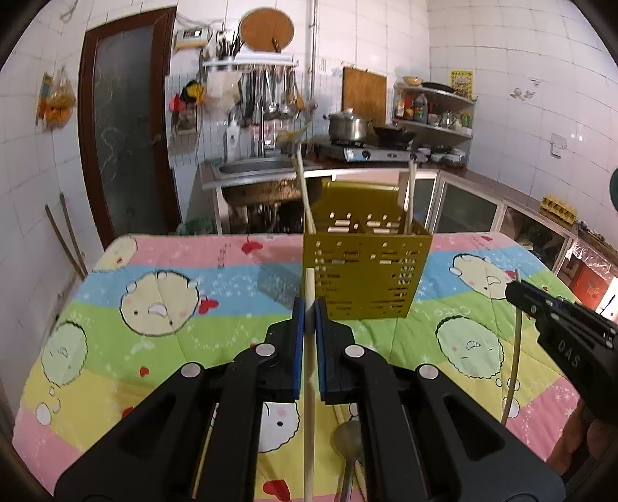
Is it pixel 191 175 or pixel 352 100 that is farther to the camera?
pixel 352 100

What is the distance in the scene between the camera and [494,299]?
12.69 inches

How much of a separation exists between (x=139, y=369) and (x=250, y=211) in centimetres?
139.1

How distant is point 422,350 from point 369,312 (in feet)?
0.295

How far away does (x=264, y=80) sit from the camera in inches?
46.37

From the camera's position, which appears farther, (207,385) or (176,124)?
(176,124)

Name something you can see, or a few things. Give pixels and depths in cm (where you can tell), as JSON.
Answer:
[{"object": "yellow perforated utensil holder", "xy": [367, 270], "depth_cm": 27.0}, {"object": "pot", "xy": [348, 127], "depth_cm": 124.1}, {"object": "sink", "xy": [255, 165]}, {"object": "pale wooden chopstick", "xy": [309, 386], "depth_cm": 9.9}, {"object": "metal spoon", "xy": [348, 436], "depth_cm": 16.9}]

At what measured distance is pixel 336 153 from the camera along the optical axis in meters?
1.255

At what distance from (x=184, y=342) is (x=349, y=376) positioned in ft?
0.862

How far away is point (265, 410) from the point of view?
194mm

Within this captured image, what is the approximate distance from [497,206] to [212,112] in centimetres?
183.1

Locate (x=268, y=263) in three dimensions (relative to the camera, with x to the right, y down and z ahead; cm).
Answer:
(-6.8, 3.0, 40.2)

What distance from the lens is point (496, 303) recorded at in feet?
1.020

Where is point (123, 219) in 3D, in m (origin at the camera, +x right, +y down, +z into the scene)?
(-1.249, -0.175, 1.241)

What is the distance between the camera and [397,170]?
1286 mm

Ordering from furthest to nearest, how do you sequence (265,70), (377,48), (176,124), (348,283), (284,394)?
(377,48)
(265,70)
(176,124)
(348,283)
(284,394)

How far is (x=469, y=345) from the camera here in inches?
9.89

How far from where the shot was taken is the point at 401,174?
1401 mm
